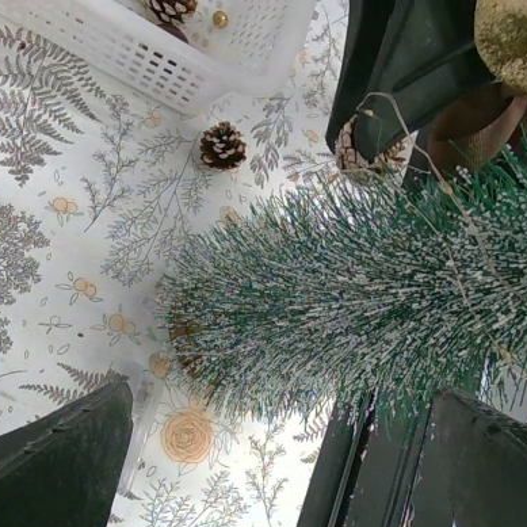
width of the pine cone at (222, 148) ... 1.4 in.
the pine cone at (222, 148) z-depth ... 16.7 in.
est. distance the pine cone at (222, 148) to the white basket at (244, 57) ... 3.0 in.
